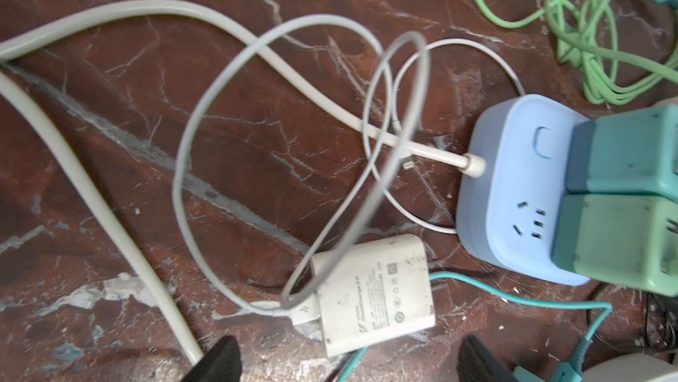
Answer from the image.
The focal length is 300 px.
If this photo were flipped upside down, would the light blue socket located at (512, 194) appear above the white plug located at (374, 295)?
Answer:
No
If the white plug located at (374, 295) tows the light blue socket located at (512, 194) behind it, which way is the pair heading in the image, right or left?
Answer:
Left
Tap the light blue socket located at (512, 194) on its right side, camera view. Does the light blue socket located at (512, 194) end up closer or farther, relative to the white plug located at (374, 295)?
Answer:
Closer
